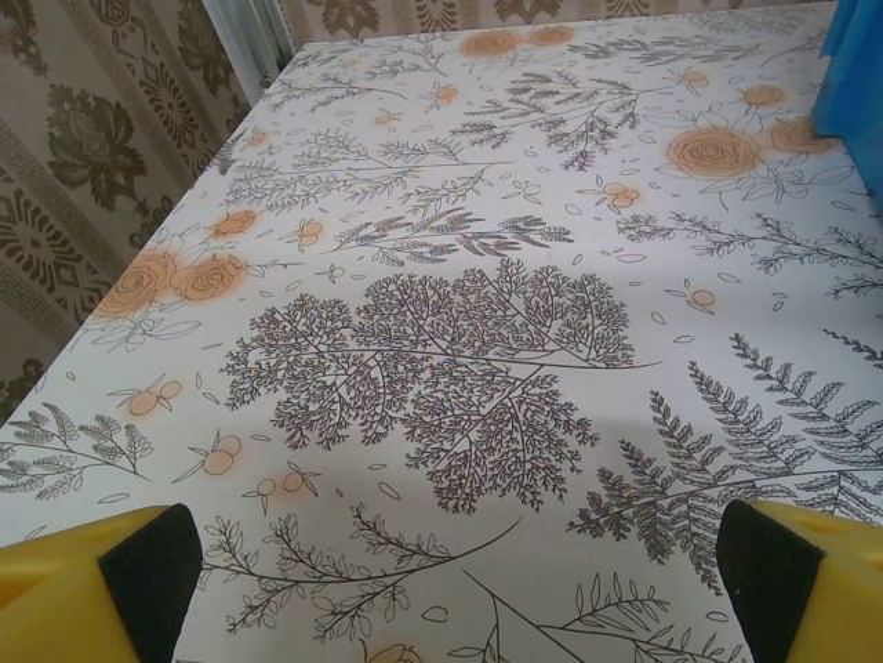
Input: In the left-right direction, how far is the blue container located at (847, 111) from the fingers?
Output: 16.8 cm to the right
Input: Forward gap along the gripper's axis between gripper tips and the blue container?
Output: 17.5 cm
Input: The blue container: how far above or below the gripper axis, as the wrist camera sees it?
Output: 5.8 cm up
